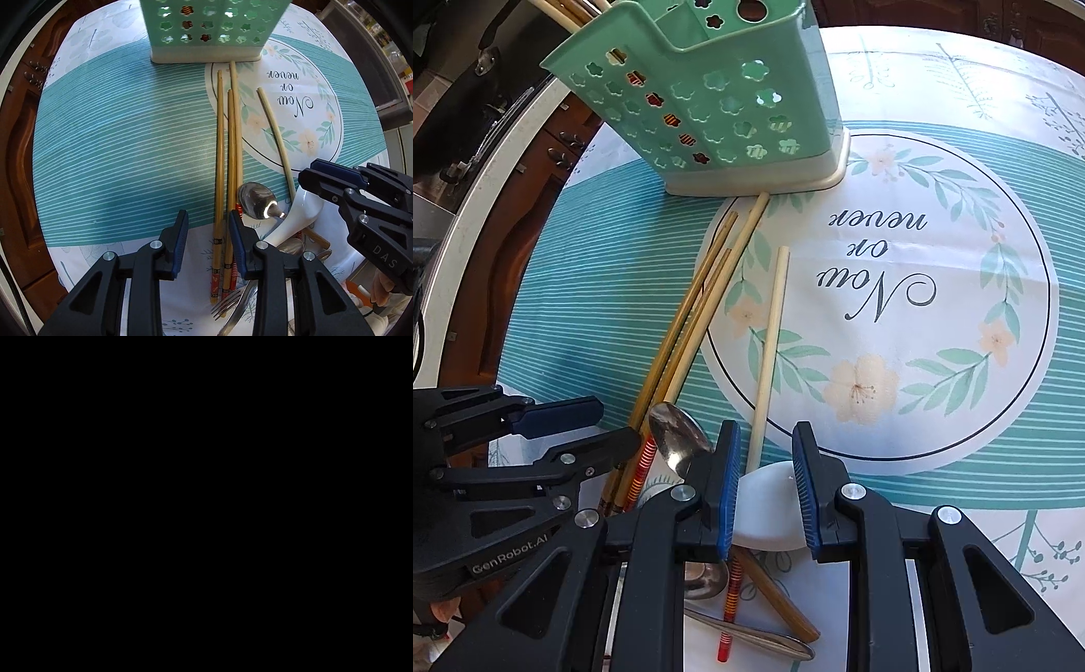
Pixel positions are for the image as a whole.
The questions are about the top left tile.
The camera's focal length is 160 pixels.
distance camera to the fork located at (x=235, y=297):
12 cm
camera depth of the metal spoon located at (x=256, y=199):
12 cm
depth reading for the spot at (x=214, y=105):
14 cm
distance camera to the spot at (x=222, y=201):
13 cm
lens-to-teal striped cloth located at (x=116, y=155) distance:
13 cm
